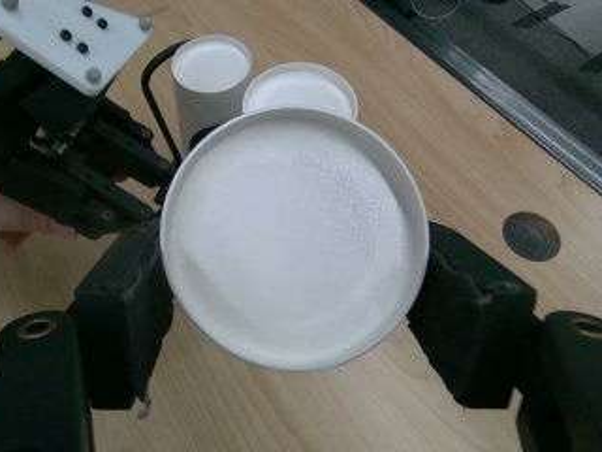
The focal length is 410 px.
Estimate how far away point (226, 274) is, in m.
0.087
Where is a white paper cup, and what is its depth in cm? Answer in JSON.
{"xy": [300, 85], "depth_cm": 23.1}
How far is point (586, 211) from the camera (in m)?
0.379
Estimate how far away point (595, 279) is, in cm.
35.2
